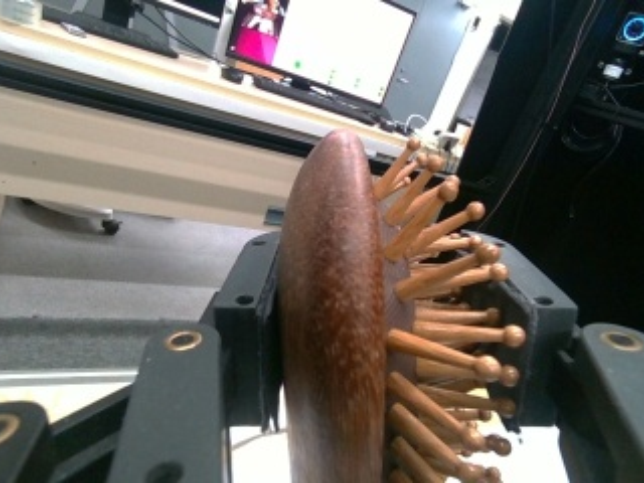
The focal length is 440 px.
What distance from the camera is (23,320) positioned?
1187 millimetres

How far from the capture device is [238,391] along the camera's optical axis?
81mm

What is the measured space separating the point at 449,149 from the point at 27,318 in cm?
144.0

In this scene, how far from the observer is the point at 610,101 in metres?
1.15

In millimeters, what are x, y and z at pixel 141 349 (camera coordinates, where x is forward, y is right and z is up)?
(1243, -509, -305)

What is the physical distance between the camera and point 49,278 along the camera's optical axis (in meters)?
1.37

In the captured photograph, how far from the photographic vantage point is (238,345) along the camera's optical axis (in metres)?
0.08

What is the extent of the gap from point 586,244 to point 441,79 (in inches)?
159.79

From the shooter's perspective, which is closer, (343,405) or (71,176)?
(343,405)

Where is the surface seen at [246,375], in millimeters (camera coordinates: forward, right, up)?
(80, -14, -24)

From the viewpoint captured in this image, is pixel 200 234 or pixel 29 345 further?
pixel 200 234

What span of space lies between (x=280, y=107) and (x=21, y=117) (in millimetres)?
639

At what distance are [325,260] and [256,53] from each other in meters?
1.57

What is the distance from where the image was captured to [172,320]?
1390mm

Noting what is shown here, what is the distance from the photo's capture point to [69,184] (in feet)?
3.85

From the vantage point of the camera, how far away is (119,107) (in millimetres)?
827

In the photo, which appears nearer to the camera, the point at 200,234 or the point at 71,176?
the point at 71,176
